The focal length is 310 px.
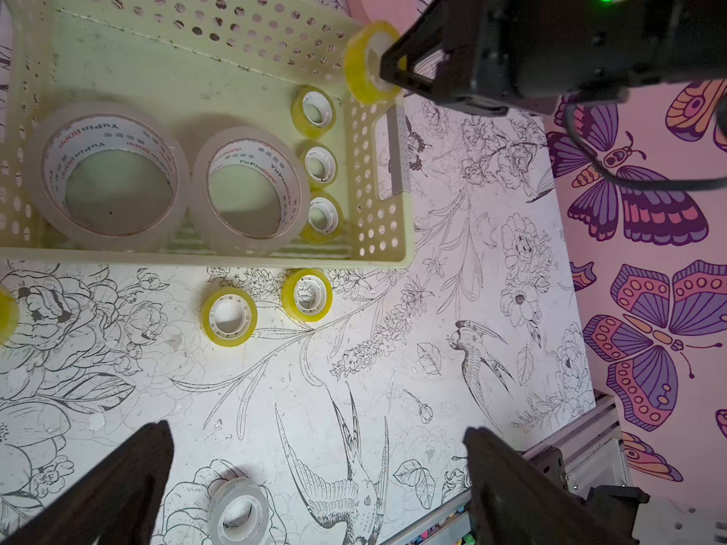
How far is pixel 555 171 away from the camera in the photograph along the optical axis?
66.9 cm

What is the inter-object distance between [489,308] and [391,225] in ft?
0.831

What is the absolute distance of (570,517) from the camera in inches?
2.83

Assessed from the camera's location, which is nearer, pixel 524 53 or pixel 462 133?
pixel 524 53

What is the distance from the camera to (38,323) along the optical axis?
18.7 centimetres

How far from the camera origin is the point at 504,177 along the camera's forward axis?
1.776ft

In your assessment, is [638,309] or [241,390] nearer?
[241,390]

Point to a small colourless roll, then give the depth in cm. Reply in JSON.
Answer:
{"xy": [238, 515], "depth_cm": 25.0}

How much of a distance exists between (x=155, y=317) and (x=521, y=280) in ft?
1.664

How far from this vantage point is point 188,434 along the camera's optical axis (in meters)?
0.235

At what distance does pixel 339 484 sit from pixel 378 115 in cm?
34.2

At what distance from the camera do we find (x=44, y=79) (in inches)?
7.63

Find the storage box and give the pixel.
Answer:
(185, 259)

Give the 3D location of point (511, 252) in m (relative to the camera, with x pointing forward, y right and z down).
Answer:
(0.524, 0.224, -0.029)

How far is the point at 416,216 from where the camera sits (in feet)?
1.360

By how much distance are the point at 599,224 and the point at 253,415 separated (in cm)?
65.7

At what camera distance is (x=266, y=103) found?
30.8 cm

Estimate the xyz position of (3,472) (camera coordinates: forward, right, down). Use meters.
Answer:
(0.169, -0.232, 0.122)

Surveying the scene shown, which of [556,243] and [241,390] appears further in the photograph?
[556,243]
